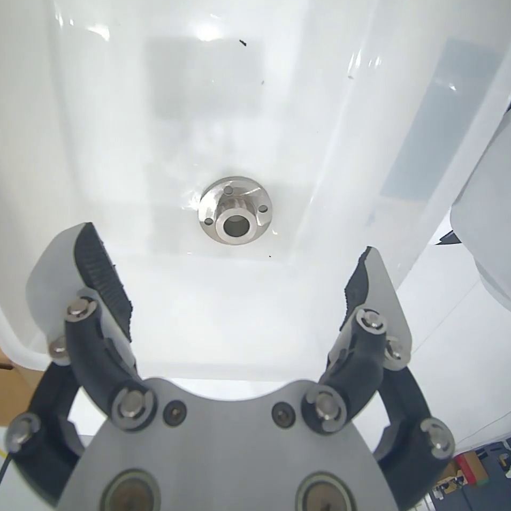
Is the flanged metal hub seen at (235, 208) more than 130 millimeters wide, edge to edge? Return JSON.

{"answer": false}

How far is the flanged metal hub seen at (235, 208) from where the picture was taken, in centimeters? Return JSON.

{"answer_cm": 18}

